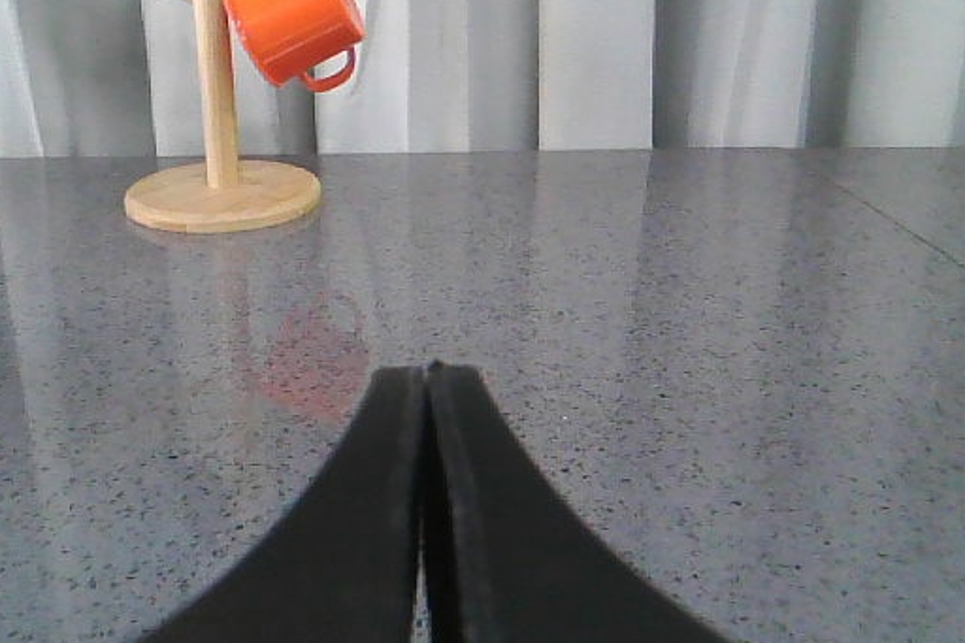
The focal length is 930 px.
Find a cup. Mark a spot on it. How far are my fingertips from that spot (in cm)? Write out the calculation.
Where the fingertips would meet: at (445, 465), depth ≈ 11.7 cm
Cup: at (296, 16), depth ≈ 57.9 cm
Forward = object depth - fingertip depth = 57.9 - 11.7 = 46.2 cm
Right of the fingertips ≈ -8.1 cm
Down from the fingertips ≈ -15.3 cm
Total distance = √(forward² + right² + down²) = √(46.2² + (-8.1)² + (-15.3)²) = 49.3 cm
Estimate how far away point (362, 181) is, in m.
0.69
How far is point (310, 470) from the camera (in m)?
0.34
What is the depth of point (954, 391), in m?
0.40
